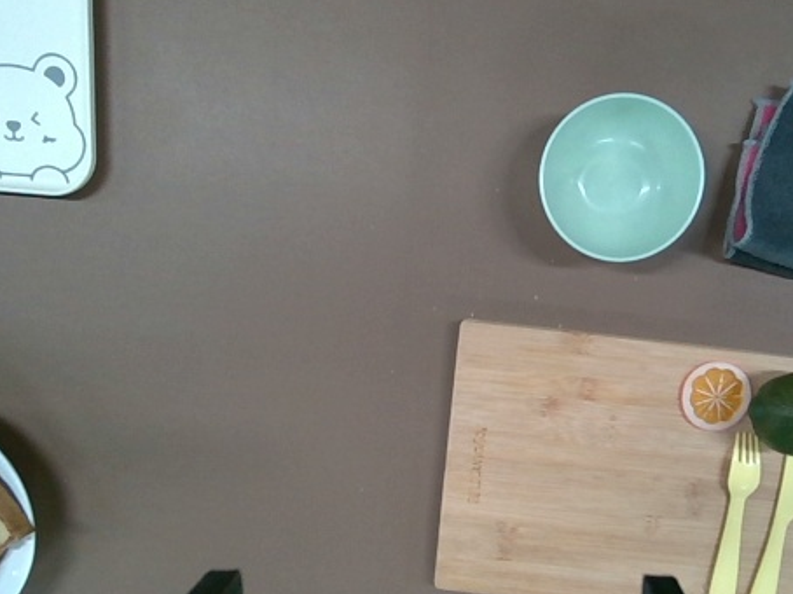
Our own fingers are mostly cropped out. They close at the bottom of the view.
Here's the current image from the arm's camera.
Which way is the cutting board at pixel (584, 490) from the gripper, left or right?
Answer:
right
Is the cutting board at pixel (584, 490) beyond where the jaws end up after a 81 cm advance along their pointing direction? Answer yes or no.
Answer:
no
